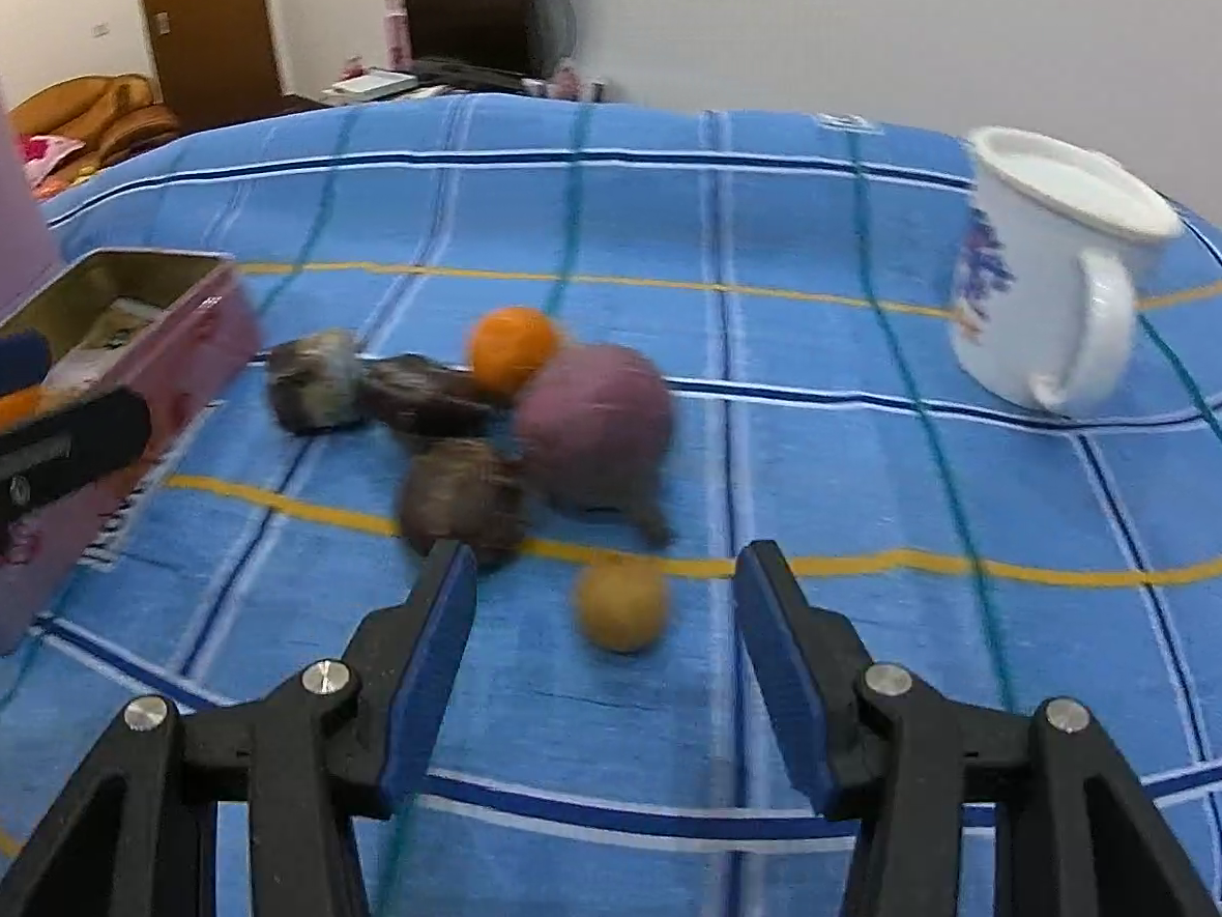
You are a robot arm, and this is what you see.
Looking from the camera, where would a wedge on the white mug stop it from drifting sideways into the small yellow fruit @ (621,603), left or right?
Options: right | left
left
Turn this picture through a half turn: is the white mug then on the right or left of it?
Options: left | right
left
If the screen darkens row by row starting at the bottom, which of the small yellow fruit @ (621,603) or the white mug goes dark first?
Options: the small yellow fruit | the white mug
the small yellow fruit
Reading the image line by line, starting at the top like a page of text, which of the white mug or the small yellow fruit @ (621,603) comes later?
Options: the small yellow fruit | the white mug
the small yellow fruit
